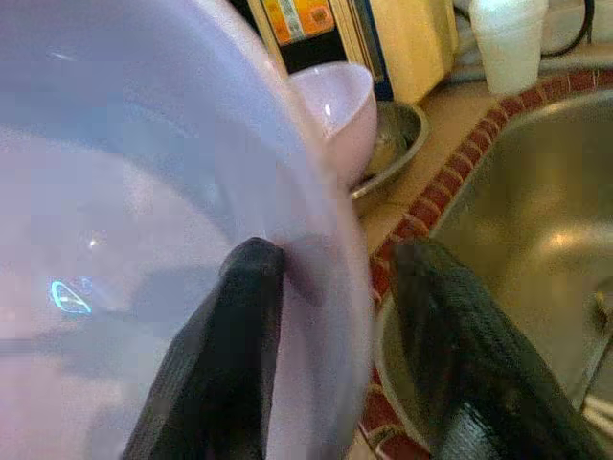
Taking depth into account, the surface at [519, 21] and the surface at [459, 173] are 13.2 centimeters apart.
From where the picture was taken, the surface at [459, 173] is about 27.2 centimeters away.
In camera coordinates, the surface at [499, 71] has a depth of 32.0 centimeters.
